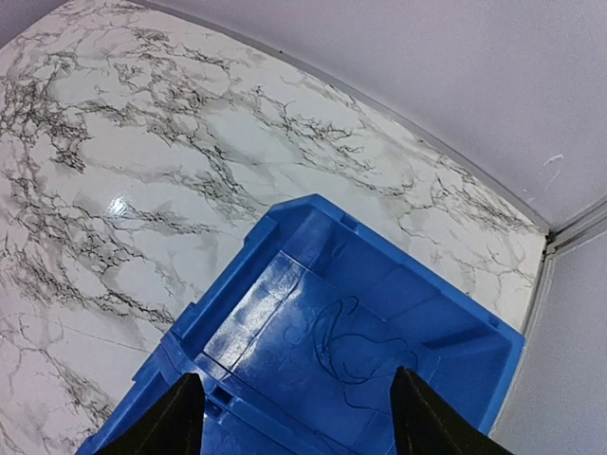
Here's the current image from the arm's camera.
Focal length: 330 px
### Straight-line distance, gripper fingertips to the blue plastic three-compartment bin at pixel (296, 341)? Reply in plain English.
Straight-line range from the fingertips to the blue plastic three-compartment bin: 208 millimeters.

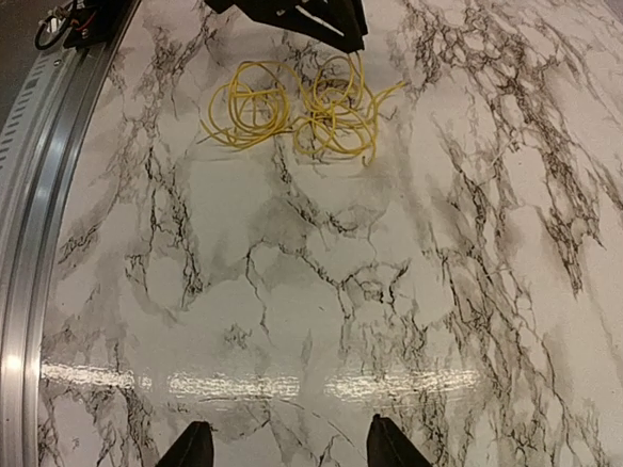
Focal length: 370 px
### Straight-line distance, gripper fingertips to the metal rail? Reply in plain English.
Straight-line range from the fingertips to the metal rail: 280 millimeters.

